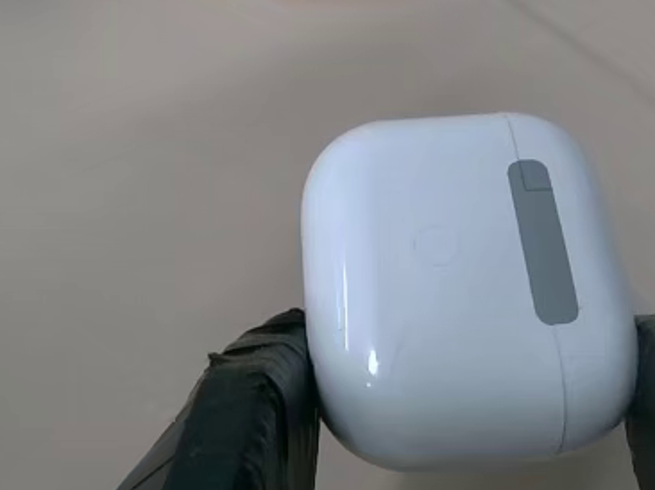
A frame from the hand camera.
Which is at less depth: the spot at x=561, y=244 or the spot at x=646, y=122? The spot at x=561, y=244.
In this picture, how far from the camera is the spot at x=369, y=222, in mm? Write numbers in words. Ninety-two millimetres.
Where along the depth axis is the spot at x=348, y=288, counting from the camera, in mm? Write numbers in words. Eighty-eight millimetres.
